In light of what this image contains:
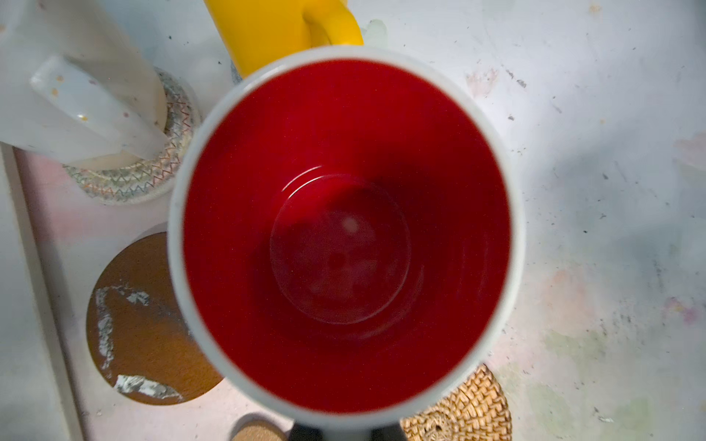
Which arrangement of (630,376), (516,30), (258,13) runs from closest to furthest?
(258,13)
(630,376)
(516,30)

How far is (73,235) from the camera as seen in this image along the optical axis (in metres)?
0.183

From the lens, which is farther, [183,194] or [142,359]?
[142,359]

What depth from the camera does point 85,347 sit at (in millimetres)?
175

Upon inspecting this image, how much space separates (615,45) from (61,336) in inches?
19.60

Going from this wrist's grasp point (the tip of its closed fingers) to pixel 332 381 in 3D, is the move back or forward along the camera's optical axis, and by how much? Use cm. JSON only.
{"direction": "back", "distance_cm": 2.2}

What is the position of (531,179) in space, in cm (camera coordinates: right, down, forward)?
(15.5, -4.7, 20.4)

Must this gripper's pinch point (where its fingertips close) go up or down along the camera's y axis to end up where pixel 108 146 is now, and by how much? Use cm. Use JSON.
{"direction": "up", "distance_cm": 10.2}

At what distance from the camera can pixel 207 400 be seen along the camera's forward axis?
0.575 feet

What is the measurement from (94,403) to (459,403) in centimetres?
25.8

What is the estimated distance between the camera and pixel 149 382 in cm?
16.4

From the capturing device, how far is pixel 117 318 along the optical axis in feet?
0.549

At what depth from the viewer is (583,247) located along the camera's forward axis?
200mm

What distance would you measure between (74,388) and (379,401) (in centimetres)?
23.4

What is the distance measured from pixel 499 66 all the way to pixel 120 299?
0.341 meters

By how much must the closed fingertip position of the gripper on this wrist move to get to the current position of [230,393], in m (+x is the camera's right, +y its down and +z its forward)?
(-0.080, 0.051, 0.082)

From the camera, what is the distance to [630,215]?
0.205 m

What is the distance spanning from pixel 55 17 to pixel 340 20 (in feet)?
0.392

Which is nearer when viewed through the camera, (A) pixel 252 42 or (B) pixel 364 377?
(B) pixel 364 377

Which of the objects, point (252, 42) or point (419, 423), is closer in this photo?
point (252, 42)

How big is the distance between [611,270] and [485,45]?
0.204 meters

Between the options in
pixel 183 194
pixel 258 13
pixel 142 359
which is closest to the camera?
pixel 183 194

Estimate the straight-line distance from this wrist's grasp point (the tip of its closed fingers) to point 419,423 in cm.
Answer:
12.3

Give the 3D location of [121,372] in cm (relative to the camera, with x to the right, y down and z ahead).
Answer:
(-14.8, 8.2, 16.4)

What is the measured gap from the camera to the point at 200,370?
0.167 meters

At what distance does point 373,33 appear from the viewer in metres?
0.212

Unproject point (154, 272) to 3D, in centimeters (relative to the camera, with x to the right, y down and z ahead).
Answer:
(-13.1, 2.1, 17.2)
